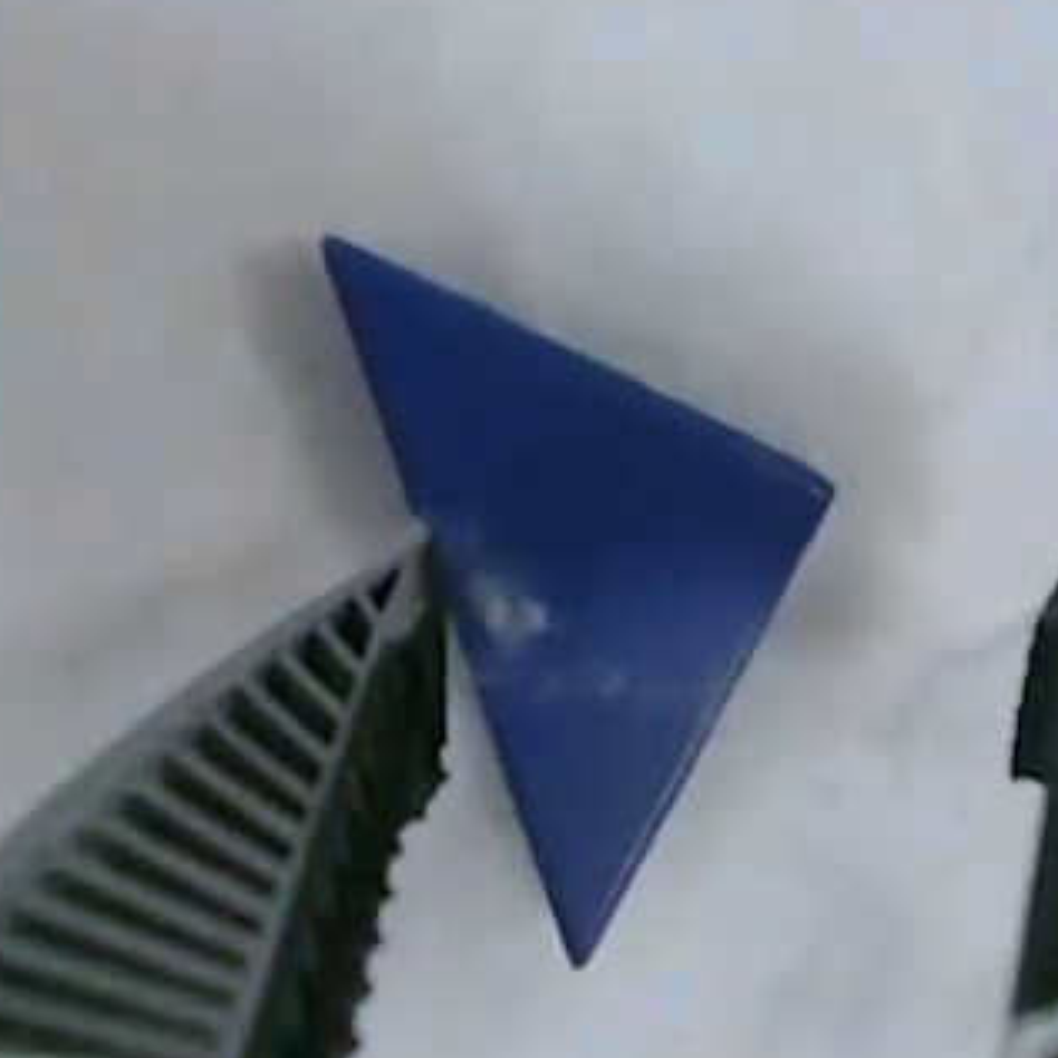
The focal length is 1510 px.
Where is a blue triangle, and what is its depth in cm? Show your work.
Position in the image: (587, 544)
Edges: (449, 602), (819, 473)
Size in pixels = √((819 - 449)² + (602 - 473)²) = 392 px
True size ≈ 3.1 cm
Distance = focal length · true size / size in pixels = 1510 · 3.1 / 392 = 11.9 cm
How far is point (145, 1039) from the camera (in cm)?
8.1
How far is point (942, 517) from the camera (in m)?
0.130
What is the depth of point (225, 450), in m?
0.125
